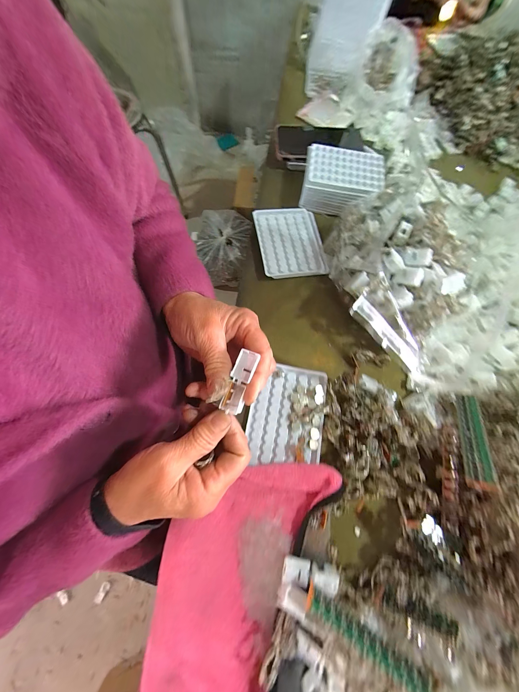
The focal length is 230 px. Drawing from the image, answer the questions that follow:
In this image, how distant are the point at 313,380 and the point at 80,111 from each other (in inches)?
12.46

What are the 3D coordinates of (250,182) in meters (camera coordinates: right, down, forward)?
(-0.048, -0.903, 1.291)

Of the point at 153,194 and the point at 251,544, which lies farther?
the point at 153,194

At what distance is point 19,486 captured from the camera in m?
0.176

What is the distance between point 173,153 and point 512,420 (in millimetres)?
1870

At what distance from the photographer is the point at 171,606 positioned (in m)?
0.233

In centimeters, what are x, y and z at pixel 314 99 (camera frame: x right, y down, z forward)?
(13.2, -59.0, 56.1)

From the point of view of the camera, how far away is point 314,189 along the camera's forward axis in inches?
15.61

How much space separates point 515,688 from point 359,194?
554mm

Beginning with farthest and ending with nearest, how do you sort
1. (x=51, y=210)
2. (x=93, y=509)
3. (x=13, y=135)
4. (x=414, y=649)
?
(x=414, y=649) → (x=93, y=509) → (x=51, y=210) → (x=13, y=135)

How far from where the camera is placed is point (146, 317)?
23.9 cm

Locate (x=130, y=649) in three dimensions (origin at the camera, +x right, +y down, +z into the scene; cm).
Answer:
(-41.0, 96.4, 74.5)

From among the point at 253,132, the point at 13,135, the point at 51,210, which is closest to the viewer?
the point at 13,135

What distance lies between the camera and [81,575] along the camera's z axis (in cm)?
19.0

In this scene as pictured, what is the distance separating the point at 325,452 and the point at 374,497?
0.066 metres

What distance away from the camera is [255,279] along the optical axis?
37.8 centimetres

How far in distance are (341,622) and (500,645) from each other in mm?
126

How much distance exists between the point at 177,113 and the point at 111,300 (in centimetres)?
178.5

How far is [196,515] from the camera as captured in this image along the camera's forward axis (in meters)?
0.182

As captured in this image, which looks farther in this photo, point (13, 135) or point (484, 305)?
point (484, 305)

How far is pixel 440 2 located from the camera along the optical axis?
0.633m

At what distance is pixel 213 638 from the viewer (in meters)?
0.222

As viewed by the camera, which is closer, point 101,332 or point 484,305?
point 101,332
